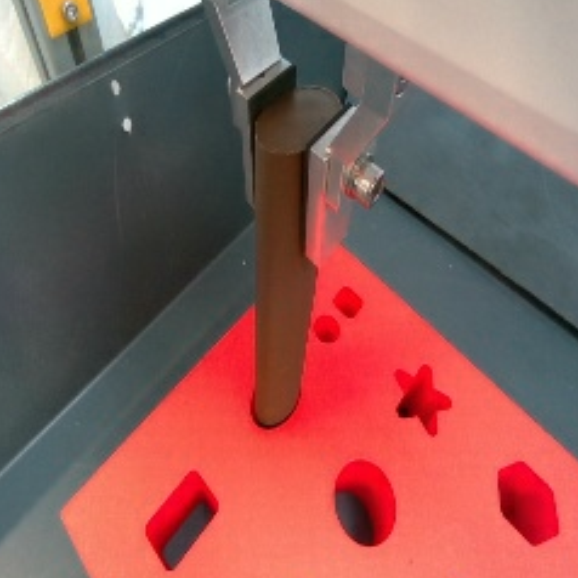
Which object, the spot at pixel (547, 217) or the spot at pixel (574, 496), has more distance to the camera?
Farther: the spot at pixel (547, 217)

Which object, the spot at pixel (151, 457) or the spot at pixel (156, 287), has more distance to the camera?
Farther: the spot at pixel (156, 287)

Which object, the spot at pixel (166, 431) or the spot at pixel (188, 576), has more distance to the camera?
Farther: the spot at pixel (166, 431)

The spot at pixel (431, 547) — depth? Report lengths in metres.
It's roughly 0.201 meters from the lens.

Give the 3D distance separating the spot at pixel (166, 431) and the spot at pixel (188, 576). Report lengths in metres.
Around 0.059 meters.

